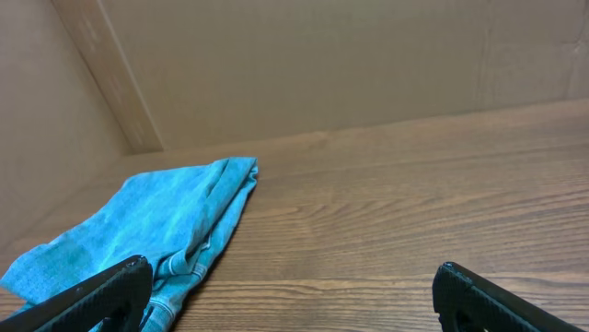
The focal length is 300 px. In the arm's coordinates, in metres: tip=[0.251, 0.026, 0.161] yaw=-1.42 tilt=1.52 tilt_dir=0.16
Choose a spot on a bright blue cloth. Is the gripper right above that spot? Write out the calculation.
Bright blue cloth: pixel (167, 220)
Spot straight below the gripper: below the picture
Gap right in the picture ≈ -0.189 m
Gap up in the picture ≈ 0.230 m
Picture right, in the arm's axes = (cos(yaw), sin(yaw)) = (cos(-1.42), sin(-1.42)) = (0.150, -0.989)
Picture up, in the arm's axes = (-sin(yaw), cos(yaw)) = (0.989, 0.150)
Move = gap right · picture right + gap up · picture up = -0.189 · (0.150, -0.989) + 0.230 · (0.989, 0.150) = (0.199, 0.221) m
Target = tip + move = (0.251, 0.026) + (0.199, 0.221) = (0.450, 0.247) m
Length of the move = √(0.199² + 0.221²) = 0.297 m
Lined up (within 0.02 m)? 0.297 ≥ 0.02, so no
